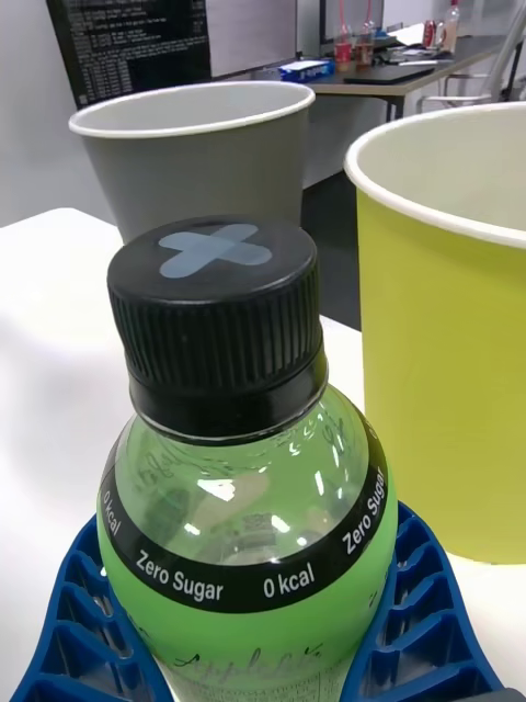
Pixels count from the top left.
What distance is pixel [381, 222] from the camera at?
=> 179 mm
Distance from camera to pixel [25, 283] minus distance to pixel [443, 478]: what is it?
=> 392 mm
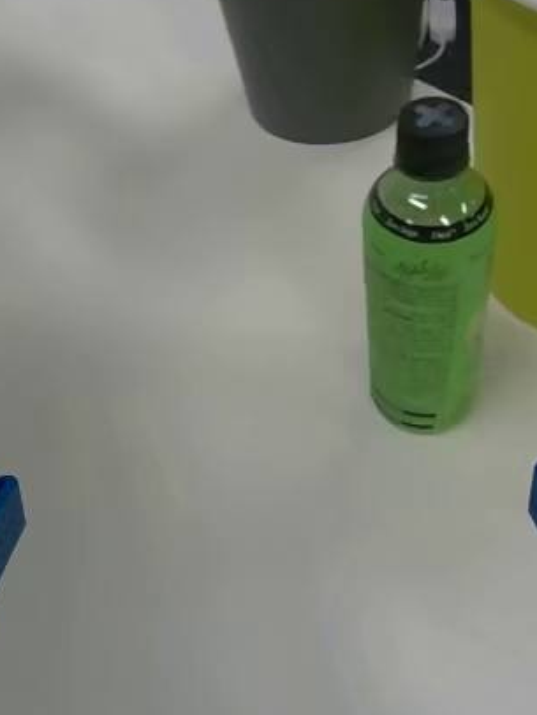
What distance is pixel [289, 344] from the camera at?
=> 477 mm
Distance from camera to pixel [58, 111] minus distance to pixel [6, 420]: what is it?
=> 231 mm
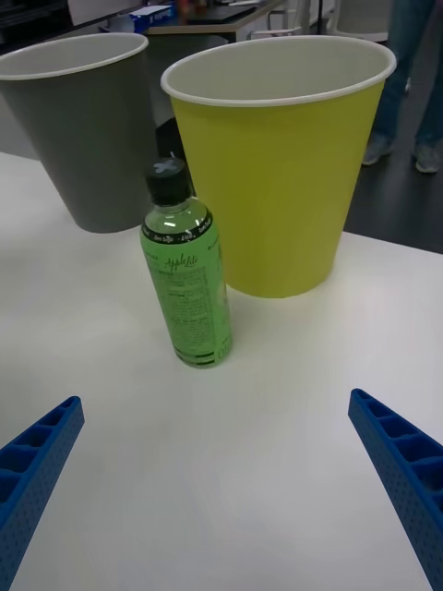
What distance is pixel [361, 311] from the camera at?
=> 406 mm
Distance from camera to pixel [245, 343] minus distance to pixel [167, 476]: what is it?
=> 89 mm
